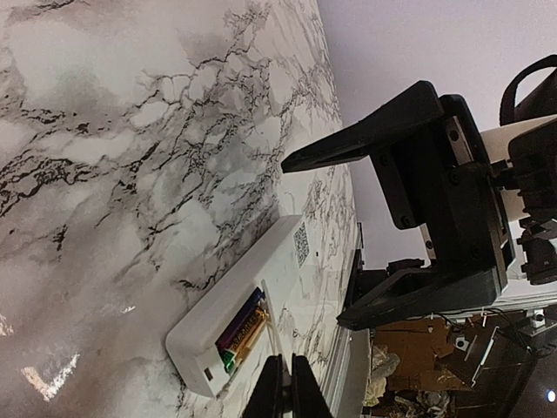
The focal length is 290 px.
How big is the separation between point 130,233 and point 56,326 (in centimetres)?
4.3

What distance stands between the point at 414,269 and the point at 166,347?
0.461 feet

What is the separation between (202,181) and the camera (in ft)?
0.464

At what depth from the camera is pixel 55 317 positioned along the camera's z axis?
0.210 ft

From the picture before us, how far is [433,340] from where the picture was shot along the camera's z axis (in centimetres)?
224.6

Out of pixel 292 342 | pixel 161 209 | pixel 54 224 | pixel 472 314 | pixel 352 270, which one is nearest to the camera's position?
pixel 54 224

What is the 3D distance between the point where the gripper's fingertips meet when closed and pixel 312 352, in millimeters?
221

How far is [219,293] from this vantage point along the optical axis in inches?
5.17

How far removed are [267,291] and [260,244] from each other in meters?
0.035

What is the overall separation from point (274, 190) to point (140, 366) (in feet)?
0.537

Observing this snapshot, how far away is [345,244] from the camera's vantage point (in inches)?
20.77

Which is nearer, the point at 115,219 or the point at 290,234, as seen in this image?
the point at 115,219

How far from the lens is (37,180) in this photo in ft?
0.207

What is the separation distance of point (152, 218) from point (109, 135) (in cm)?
3.7

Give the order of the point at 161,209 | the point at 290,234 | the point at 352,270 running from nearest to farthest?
the point at 161,209 → the point at 290,234 → the point at 352,270

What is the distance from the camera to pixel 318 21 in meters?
0.511

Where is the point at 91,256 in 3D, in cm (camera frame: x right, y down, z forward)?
(-6.2, 1.3, 8.0)

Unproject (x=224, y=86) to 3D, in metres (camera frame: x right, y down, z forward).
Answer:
(-0.036, -0.078, 0.164)

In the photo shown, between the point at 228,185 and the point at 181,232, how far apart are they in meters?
0.049

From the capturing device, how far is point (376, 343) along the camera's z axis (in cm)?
233.1

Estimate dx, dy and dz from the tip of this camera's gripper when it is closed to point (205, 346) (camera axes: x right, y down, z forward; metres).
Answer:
(-0.031, -0.004, 0.007)

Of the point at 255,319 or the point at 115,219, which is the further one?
the point at 255,319

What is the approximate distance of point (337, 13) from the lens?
0.571m

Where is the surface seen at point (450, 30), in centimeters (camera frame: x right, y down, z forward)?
(38.2, -42.4, 50.8)

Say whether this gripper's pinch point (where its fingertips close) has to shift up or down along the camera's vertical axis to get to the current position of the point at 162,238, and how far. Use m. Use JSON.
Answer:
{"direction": "up", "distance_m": 0.044}

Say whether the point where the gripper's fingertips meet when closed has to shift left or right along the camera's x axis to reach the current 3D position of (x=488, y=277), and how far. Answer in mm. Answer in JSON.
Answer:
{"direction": "right", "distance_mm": 97}

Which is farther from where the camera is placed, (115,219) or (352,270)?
(352,270)
